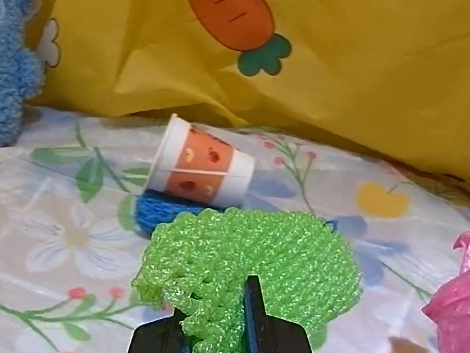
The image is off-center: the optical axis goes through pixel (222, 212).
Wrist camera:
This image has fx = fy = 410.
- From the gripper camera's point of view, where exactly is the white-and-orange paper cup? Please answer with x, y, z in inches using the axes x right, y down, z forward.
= (-0.6, -0.7, 13.2)
